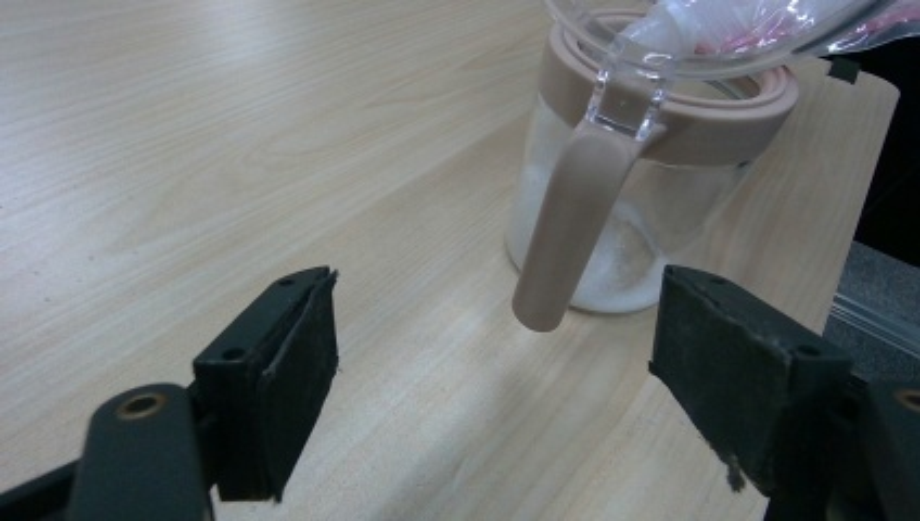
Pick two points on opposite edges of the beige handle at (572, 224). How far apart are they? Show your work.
Physical span ≈ 1.7 cm
Edge pixels: (541, 209), (597, 237)
Apparent span = √((597 - 541)² + (237 - 209)²) = 63 px
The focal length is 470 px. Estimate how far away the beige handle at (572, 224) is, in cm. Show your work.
Distance from the camera = focal length · physical span / apparent span = 470 · 1.7 / 63 = 12.7 cm
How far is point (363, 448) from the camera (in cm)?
15.0
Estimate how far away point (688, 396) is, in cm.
8.9
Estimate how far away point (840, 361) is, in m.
0.064
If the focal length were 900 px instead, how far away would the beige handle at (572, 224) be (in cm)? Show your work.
Distance from the camera = focal length · physical span / apparent span = 900 · 1.7 / 63 = 24.3 cm
